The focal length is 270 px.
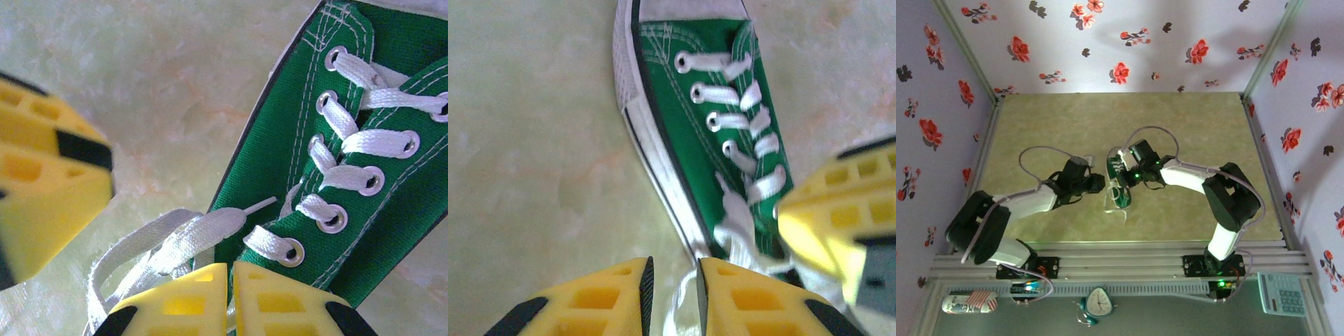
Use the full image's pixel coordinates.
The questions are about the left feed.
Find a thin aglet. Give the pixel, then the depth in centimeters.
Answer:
(263, 205), 11.3 centimeters

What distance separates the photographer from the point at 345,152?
8.9 centimetres

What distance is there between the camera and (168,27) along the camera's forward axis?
180 mm

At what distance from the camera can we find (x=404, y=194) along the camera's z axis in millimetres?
87

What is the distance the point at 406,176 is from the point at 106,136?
0.176 metres

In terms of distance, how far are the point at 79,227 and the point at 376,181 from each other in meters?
0.099

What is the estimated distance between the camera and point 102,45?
0.663 feet

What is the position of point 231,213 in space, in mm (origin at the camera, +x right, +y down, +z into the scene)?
(2, 18, 106)

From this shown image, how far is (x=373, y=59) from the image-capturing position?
94mm

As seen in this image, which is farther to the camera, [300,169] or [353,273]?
[300,169]

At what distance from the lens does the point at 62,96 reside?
0.699 ft

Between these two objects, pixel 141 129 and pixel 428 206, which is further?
pixel 141 129

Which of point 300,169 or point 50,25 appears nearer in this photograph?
point 300,169

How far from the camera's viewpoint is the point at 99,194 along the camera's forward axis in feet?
0.312

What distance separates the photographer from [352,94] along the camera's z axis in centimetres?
9.5

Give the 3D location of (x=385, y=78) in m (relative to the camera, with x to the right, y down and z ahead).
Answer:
(0.054, -0.030, 0.091)

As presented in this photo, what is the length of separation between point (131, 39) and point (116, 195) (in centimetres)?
11.1

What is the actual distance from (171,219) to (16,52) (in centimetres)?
25.3

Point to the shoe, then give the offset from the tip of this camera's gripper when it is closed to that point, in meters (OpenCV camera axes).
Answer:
[393,231], offset (0.053, -0.016, -0.005)
